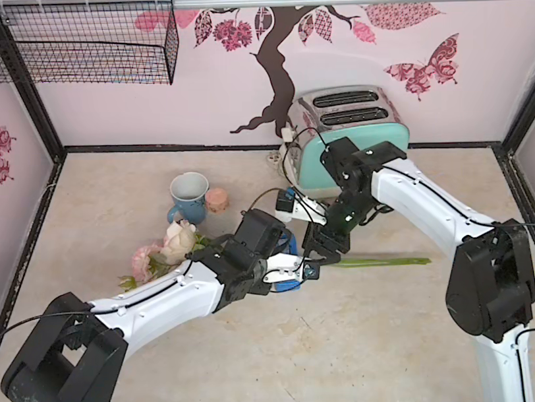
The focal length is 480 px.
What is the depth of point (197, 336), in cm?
91.8
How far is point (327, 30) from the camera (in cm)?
104.6
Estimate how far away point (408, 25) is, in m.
1.034
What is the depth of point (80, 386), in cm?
44.6
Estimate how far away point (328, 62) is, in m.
1.103
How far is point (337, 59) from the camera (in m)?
1.093
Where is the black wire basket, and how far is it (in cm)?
(52, 40), 122.7 cm
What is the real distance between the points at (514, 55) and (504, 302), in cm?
75.0
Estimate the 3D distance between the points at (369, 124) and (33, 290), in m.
0.784
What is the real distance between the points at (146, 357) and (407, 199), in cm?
56.8
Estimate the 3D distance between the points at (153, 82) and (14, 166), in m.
0.424
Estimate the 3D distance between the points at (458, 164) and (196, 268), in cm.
84.3
